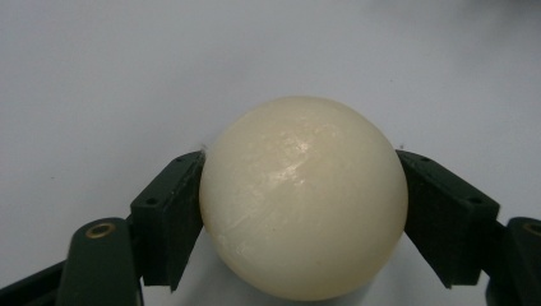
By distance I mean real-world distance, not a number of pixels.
Can you estimate how far the point at [466, 35] is from the point at [326, 126]? Round it. Say it as you would aloud.

Fourteen centimetres.

Estimate the camera's range to the point at [343, 128]. Round it. Say it as you would aloud.

Eight centimetres.

Depth to the point at [466, 35], please. Round it. Say it as you would aloud.

Sixteen centimetres.

